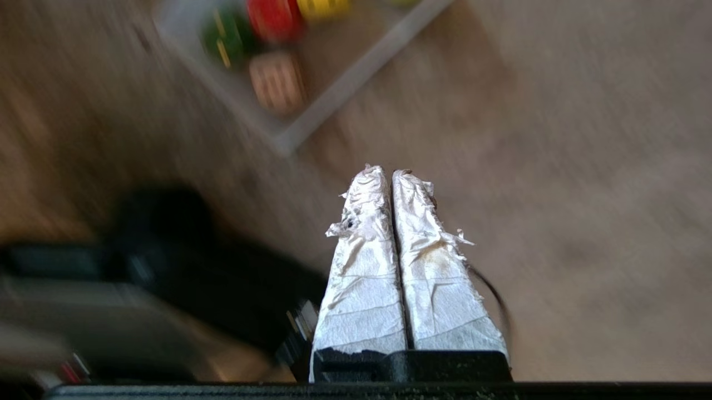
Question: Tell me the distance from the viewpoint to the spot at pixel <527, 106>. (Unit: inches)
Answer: Depth: 16.6 in.

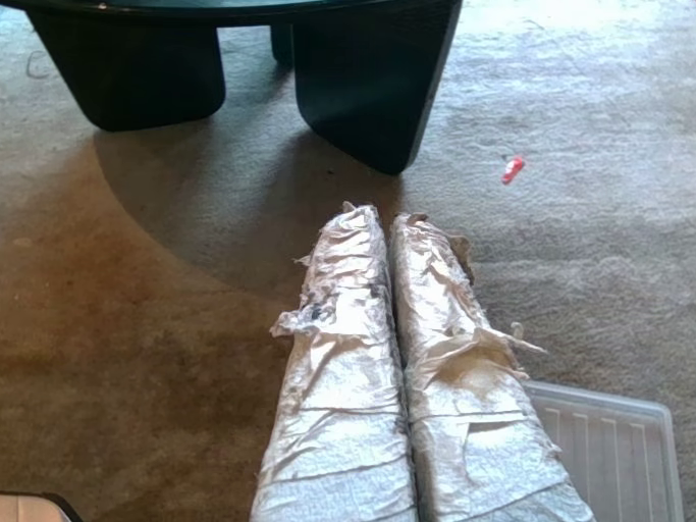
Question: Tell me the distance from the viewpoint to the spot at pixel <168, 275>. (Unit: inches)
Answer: Depth: 36.6 in.

